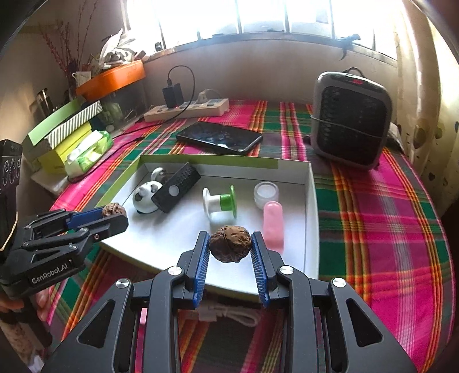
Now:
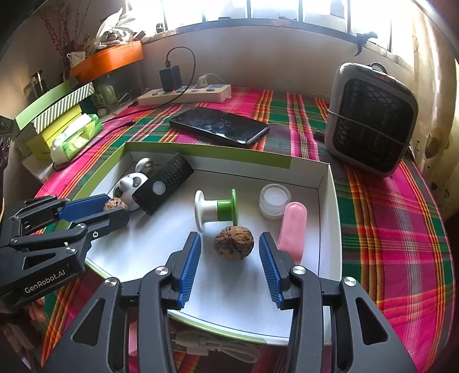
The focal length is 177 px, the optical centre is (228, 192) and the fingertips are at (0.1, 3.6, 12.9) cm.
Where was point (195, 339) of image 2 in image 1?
[205, 304]
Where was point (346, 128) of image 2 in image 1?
[327, 131]
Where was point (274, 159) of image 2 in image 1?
[264, 162]
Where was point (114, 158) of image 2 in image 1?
[131, 169]
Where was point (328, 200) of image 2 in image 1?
[309, 194]
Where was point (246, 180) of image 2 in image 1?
[243, 181]
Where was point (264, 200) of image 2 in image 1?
[257, 195]
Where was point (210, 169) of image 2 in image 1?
[214, 174]
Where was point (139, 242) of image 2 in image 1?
[158, 235]
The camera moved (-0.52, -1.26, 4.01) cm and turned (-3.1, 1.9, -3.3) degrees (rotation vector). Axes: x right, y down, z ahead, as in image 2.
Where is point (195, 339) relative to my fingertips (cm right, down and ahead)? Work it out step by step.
Match in image 1: (205, 304)
Lens distortion: too large to triangulate
Estimated depth: about 8.1 cm
Right of the camera: about -2.1 cm
Down from the camera: about 9.3 cm
Offset = (right, down, depth) - fingertips = (-2.1, 9.3, 8.1) - (0.1, 3.6, 12.9) = (-2.2, 5.7, -4.8) cm
Between the fingers? no
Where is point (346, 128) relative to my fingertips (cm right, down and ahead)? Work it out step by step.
Match in image 1: (327, 131)
Lens distortion: too large to triangulate
Estimated depth: about 16.5 cm
Right of the camera: about 13.9 cm
Down from the camera: about -7.5 cm
Offset = (right, down, depth) - fingertips = (13.9, -7.5, 16.5) - (0.1, 3.6, 12.9) = (13.8, -11.1, 3.6) cm
Between the fingers? no
